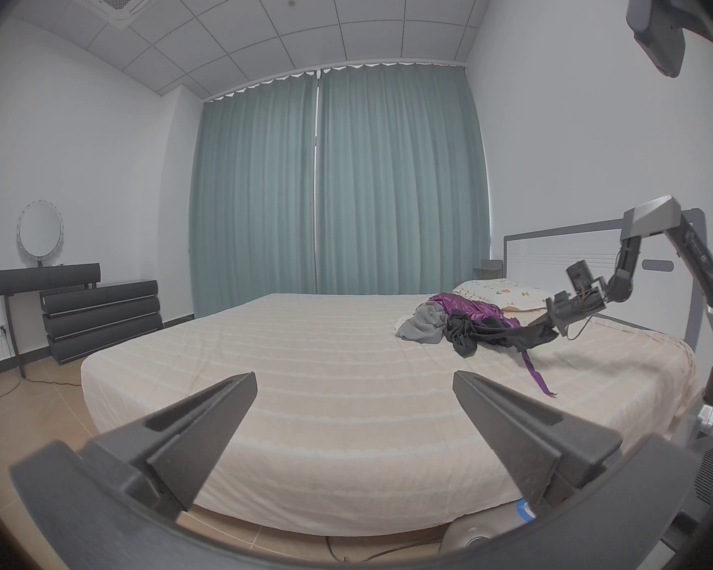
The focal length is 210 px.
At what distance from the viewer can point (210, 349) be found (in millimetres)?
619

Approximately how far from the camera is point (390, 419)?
0.36 meters

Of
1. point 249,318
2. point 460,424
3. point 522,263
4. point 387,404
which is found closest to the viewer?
point 460,424

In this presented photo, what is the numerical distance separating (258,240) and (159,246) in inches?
44.72

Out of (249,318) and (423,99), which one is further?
(423,99)

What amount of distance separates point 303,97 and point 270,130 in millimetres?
517

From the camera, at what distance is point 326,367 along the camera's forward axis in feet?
1.83

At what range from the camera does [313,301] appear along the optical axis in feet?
4.82

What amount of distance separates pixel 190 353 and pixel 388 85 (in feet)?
8.90

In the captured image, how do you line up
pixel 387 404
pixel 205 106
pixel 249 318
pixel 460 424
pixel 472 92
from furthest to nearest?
pixel 205 106 → pixel 472 92 → pixel 249 318 → pixel 387 404 → pixel 460 424

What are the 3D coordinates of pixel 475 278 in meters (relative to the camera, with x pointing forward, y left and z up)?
(1.898, -1.144, 0.050)

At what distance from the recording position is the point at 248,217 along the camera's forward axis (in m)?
2.04

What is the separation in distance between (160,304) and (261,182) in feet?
5.69

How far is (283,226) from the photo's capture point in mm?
2011

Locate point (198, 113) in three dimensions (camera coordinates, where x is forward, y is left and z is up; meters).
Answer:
(1.872, 2.064, 2.195)

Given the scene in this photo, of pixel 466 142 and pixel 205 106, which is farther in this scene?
pixel 205 106

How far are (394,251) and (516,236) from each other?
1.02 meters

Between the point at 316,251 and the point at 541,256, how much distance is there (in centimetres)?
181.3

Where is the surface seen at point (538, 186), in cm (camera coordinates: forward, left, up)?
(105.0, -119.4, 62.2)

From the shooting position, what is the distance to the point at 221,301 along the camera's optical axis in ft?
7.22

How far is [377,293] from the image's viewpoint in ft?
6.54

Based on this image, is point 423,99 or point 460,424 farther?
point 423,99

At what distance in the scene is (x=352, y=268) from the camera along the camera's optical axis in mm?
1991
